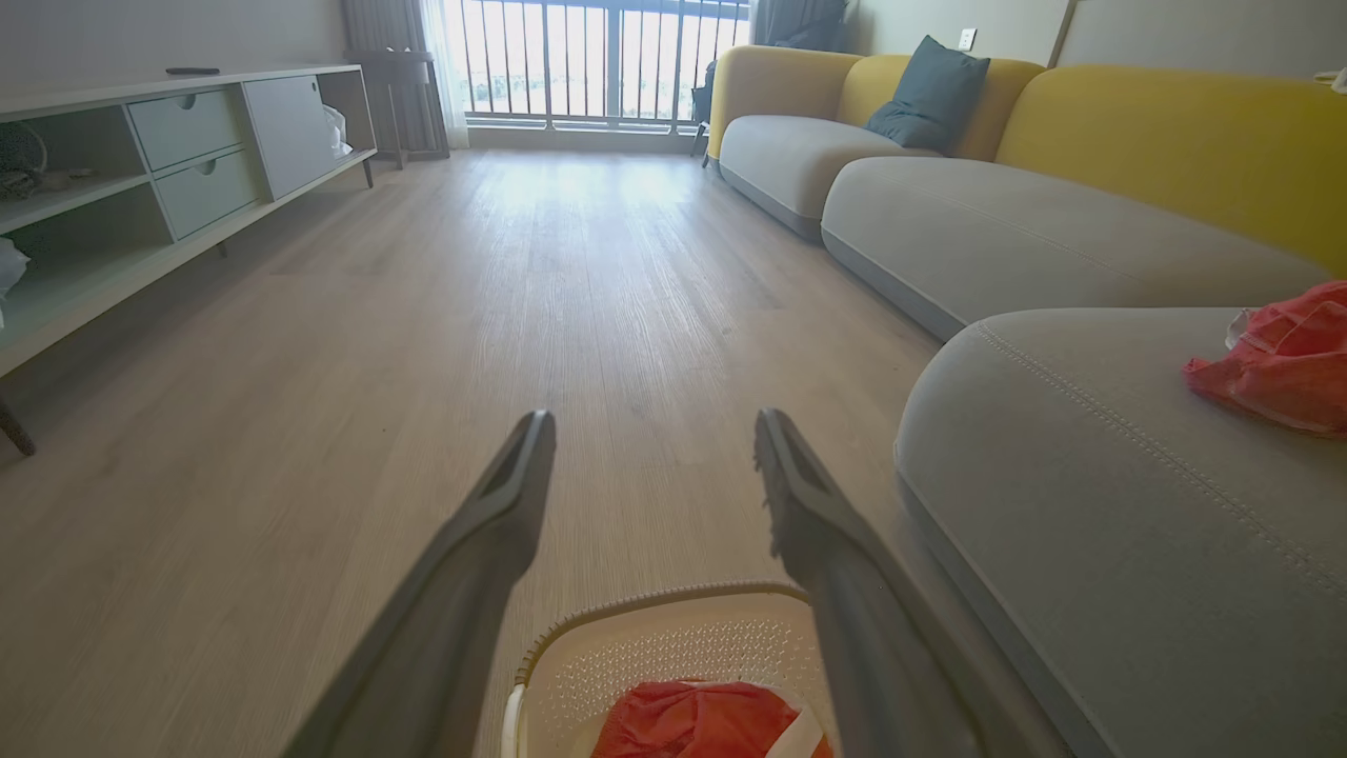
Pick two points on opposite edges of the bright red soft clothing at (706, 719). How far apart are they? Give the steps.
Actual size: about 18.3 cm
Edges: (607, 719), (795, 719)
Apparent size = 795 - 607 = 188 px
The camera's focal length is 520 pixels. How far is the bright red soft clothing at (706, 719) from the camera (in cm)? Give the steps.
Distance from the camera = focal length * actual size / apparent size = 520 * 18.3 / 188 = 50.6 cm
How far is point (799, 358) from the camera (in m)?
1.172
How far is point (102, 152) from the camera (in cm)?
93.6
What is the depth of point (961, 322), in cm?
112.6
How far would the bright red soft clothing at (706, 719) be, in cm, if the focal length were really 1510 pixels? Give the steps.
Distance from the camera = focal length * actual size / apparent size = 1510 * 18.3 / 188 = 147.0 cm
